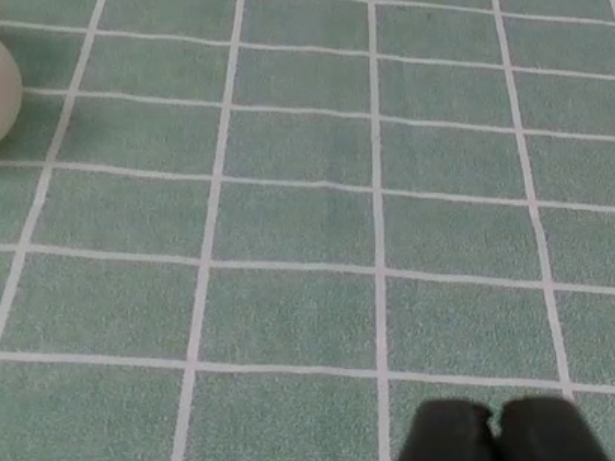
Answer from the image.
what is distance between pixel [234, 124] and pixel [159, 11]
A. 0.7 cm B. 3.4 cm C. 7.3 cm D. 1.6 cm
C.
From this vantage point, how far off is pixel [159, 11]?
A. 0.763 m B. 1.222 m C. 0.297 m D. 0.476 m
D.
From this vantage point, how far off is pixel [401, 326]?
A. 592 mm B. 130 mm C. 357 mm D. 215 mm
C.
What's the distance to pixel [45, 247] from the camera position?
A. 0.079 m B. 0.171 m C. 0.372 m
C.
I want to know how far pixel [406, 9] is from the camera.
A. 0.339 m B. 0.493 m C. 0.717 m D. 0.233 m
B.
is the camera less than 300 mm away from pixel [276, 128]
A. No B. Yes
A.
